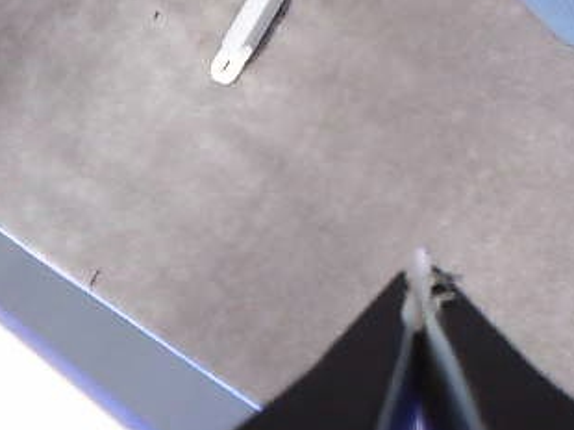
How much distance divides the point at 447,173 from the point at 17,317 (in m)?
0.269

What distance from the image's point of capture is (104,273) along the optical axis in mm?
465

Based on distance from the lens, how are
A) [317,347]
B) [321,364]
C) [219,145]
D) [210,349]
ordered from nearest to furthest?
[321,364] < [317,347] < [210,349] < [219,145]

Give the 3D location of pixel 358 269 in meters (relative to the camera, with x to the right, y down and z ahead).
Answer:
(0.032, 0.025, 0.386)

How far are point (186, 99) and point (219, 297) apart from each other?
0.118 metres

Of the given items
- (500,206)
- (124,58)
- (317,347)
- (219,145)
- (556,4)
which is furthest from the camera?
(124,58)

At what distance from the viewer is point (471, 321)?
111mm

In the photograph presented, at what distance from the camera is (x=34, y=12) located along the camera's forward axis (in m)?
0.564

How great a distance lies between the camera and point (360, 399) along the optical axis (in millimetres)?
92

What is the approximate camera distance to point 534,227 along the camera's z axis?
1.136 feet

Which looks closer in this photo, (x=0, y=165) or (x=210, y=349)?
(x=210, y=349)

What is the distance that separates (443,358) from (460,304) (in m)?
0.014

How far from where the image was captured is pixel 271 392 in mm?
392

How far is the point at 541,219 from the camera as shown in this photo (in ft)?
1.132

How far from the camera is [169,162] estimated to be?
465 millimetres

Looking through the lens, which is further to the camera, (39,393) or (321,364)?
(39,393)

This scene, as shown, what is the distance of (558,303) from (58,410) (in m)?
0.264

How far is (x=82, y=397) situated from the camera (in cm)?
45.5

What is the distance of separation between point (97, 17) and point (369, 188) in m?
0.234

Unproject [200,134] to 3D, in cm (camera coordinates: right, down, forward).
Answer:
(-4.6, -4.4, 46.0)

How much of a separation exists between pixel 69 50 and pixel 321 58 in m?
0.182

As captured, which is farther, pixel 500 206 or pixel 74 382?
pixel 74 382

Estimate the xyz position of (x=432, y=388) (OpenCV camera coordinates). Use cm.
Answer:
(1.9, 2.3, 11.1)
